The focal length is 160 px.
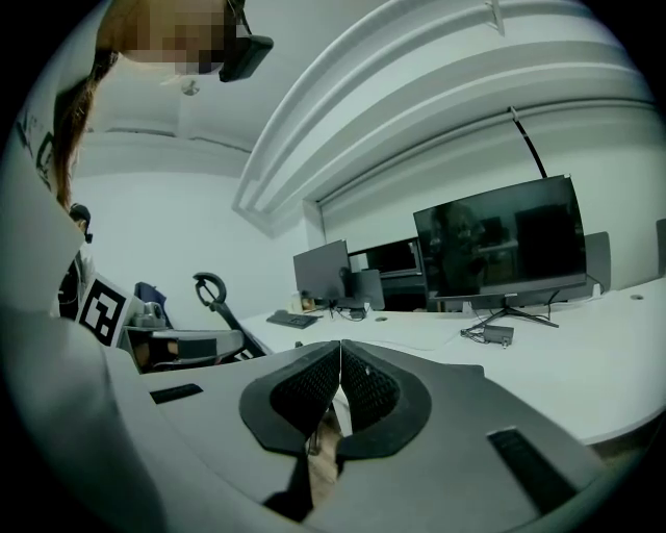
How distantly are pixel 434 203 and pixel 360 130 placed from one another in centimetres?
69.6

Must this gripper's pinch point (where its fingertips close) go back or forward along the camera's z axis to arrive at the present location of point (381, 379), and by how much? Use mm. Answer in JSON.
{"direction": "back", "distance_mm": 45}

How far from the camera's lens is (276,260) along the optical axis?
6.135 feet

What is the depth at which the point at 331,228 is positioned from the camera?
145.6 cm

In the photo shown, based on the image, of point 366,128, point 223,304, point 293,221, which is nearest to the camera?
point 223,304

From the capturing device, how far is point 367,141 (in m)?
0.856

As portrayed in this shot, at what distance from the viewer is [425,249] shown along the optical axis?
554 mm

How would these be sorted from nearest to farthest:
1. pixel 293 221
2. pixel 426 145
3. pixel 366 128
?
pixel 426 145 < pixel 366 128 < pixel 293 221

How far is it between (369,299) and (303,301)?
0.573 m

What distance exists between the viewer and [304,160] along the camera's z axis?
45.18 inches

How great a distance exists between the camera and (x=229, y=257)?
4.925 feet

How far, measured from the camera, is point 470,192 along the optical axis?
2.233 feet

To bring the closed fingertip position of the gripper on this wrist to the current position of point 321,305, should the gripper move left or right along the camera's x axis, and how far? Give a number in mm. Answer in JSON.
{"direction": "left", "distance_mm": 148}

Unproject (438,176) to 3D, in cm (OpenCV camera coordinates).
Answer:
(60.1, -54.7, 78.7)

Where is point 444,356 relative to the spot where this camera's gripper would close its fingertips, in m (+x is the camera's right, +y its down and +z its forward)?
(0.301, 0.203, 0.249)

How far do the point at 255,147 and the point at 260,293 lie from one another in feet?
4.741

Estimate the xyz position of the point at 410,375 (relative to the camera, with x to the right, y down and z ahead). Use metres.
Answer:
(0.031, 0.048, 0.057)

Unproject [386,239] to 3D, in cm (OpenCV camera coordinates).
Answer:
(33.5, -18.7, 109.5)

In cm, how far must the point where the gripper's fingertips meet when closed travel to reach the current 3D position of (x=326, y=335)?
62.7

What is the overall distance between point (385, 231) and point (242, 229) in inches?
62.62

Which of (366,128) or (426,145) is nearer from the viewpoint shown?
(426,145)

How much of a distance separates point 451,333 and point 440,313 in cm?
20.1

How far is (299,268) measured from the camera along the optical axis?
4.004 ft

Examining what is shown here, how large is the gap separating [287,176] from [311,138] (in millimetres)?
451

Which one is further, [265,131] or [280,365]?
[265,131]

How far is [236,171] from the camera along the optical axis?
1662 millimetres
